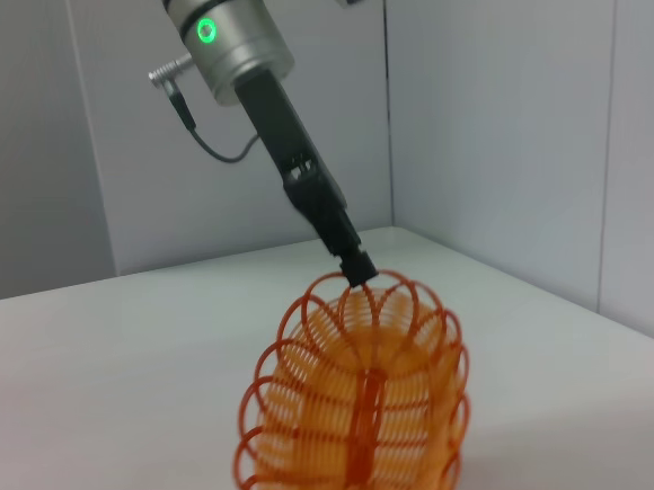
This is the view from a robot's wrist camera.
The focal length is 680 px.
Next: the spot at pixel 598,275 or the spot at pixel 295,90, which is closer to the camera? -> The spot at pixel 598,275, it seems.
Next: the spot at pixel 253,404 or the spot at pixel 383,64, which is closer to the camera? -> The spot at pixel 253,404, it seems.
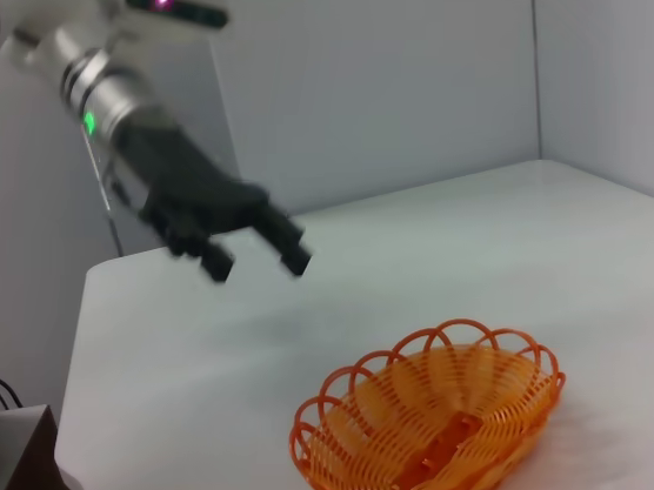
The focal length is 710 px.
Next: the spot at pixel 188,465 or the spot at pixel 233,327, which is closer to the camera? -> The spot at pixel 188,465, it seems.
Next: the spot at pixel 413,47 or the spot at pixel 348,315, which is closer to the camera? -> The spot at pixel 348,315, it seems.
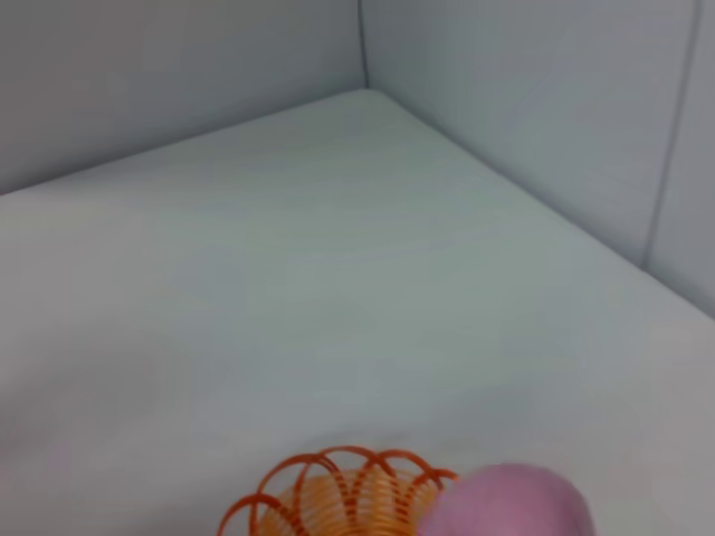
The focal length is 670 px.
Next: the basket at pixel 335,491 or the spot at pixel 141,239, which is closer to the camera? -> The basket at pixel 335,491, it seems.
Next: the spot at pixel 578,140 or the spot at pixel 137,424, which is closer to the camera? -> The spot at pixel 137,424, it seems.
